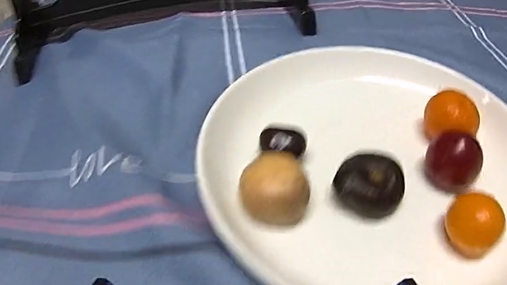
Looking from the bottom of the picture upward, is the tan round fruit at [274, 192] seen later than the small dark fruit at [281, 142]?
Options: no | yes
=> no
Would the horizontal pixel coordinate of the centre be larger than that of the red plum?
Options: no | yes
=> no
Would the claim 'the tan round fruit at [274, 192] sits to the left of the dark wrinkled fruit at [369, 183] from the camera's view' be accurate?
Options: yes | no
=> yes
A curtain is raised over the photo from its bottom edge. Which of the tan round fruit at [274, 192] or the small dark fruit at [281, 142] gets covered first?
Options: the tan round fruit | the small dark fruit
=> the tan round fruit
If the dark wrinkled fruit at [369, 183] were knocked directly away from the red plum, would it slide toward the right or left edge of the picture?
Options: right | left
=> left
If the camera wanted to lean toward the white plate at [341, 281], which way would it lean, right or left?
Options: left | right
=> right
